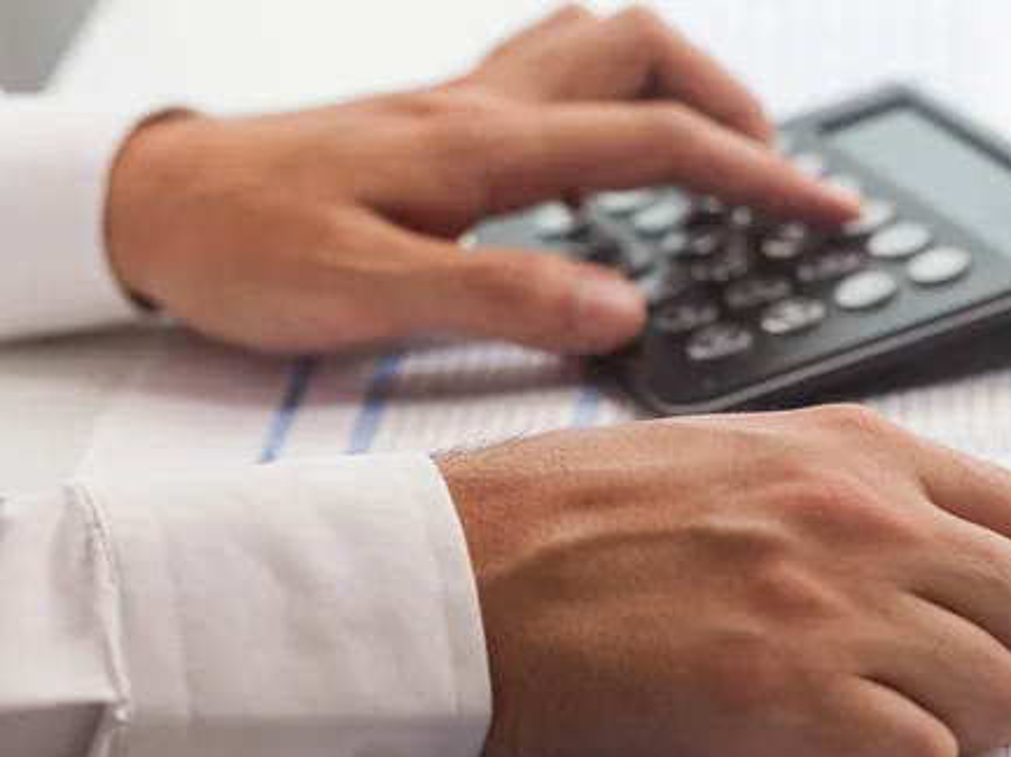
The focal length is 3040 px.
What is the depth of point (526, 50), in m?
0.795
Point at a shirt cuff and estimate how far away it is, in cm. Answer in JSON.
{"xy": [290, 646], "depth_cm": 56.9}
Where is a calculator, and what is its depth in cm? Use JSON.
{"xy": [872, 269], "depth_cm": 72.3}
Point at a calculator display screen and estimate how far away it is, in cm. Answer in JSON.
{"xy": [963, 183], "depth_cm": 75.4}
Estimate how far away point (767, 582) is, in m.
0.576
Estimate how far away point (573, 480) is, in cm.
59.7
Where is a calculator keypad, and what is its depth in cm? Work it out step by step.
Location: (750, 267)
Opposite edges: (535, 234), (970, 267)
Span in pixels = √((970 − 535)² + (267 − 234)²) = 436 px
True span ≈ 10.5 cm
Distance from the camera = focal length × true span / span in pixels = 3040 × 10.5 / 436 = 73.2 cm
